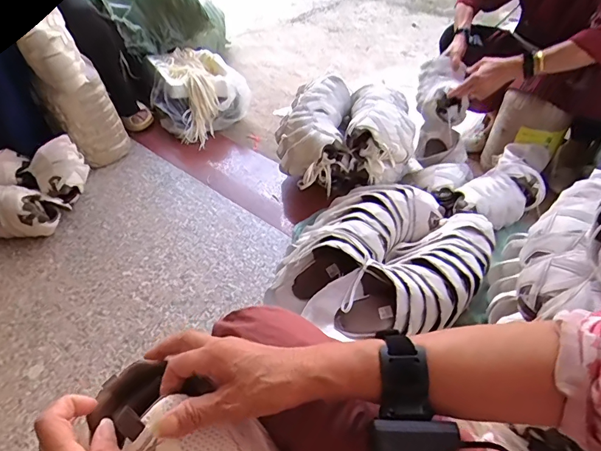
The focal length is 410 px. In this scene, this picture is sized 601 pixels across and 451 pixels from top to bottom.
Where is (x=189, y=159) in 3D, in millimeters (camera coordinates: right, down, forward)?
(-390, -233, 1426)

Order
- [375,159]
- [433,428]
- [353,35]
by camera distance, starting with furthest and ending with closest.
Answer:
[353,35] > [375,159] > [433,428]

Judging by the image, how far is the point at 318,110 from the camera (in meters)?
1.210

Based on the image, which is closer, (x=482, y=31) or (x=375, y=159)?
(x=375, y=159)

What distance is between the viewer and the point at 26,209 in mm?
1056

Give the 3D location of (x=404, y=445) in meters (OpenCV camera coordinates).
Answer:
(0.078, 0.165, 0.304)

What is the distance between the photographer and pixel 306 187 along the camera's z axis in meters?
1.232

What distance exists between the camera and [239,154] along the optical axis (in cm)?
143.8

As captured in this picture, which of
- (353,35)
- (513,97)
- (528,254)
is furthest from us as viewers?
(353,35)

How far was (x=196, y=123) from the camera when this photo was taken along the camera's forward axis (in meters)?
1.473

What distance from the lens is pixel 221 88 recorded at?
1463 mm

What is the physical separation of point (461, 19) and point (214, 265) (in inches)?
46.23

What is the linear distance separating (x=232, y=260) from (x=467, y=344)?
0.823 meters

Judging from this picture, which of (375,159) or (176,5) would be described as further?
(176,5)

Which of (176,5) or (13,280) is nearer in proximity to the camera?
(13,280)

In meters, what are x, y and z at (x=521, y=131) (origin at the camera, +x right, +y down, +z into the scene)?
(0.733, -0.311, 1.350)

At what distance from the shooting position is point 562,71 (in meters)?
1.240

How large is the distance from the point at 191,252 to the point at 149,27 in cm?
106.4

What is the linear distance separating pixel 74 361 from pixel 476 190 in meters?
1.106

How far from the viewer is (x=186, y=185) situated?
1.316 meters

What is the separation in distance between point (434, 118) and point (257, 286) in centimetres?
83.0

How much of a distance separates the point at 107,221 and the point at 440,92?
1.096m

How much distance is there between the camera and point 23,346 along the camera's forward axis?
0.924m
